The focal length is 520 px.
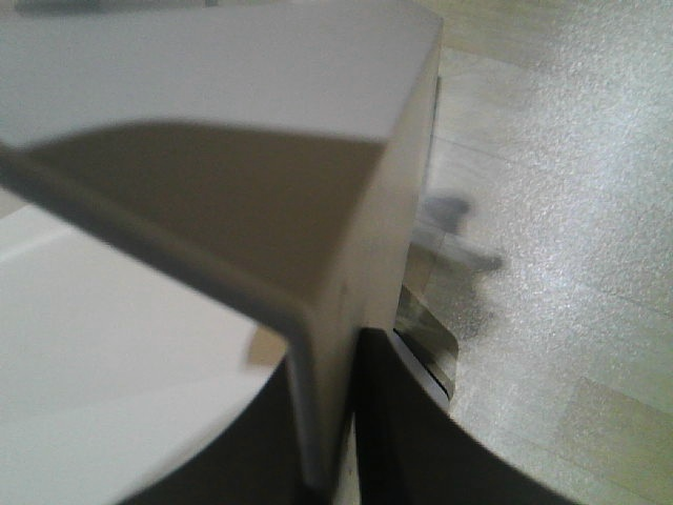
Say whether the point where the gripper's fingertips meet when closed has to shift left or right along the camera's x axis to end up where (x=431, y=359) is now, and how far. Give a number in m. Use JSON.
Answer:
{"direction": "right", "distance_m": 0.113}

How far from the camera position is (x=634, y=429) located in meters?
0.730

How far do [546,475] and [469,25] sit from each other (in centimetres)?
67.0

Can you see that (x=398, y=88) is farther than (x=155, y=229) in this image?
Yes

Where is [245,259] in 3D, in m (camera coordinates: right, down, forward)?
(-0.015, 0.004, 0.081)

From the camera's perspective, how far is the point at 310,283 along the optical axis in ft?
0.264

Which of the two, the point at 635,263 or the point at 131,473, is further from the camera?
the point at 635,263

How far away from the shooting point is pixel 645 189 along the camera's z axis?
0.707 meters

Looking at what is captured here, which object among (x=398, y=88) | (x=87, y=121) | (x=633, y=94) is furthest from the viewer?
(x=633, y=94)

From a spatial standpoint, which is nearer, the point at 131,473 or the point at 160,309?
the point at 131,473

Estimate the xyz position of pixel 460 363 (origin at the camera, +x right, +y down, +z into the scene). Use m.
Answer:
(0.168, 0.179, 0.728)

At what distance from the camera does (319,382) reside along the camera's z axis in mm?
90

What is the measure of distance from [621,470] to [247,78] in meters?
0.827

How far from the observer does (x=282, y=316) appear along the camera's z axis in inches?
2.92

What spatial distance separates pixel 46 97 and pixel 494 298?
29.54 inches

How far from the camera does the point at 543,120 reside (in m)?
0.746

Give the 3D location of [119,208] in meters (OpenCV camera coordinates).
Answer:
(-0.035, -0.004, 0.082)

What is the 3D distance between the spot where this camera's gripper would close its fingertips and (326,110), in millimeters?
60

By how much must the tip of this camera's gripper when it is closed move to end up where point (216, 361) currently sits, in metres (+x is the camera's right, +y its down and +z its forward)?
(-0.069, 0.040, 0.170)

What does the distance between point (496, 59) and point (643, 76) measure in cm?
19.0

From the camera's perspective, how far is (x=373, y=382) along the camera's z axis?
0.297 feet

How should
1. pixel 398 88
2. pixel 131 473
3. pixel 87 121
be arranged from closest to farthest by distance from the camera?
pixel 87 121, pixel 398 88, pixel 131 473

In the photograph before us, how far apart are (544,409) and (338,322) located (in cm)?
77.1

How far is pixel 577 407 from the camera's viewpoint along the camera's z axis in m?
0.754

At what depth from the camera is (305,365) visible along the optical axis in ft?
0.304

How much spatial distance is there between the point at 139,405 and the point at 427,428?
0.236 meters

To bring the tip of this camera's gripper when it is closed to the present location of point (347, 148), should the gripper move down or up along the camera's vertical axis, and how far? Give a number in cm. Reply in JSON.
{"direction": "up", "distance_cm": 4.9}
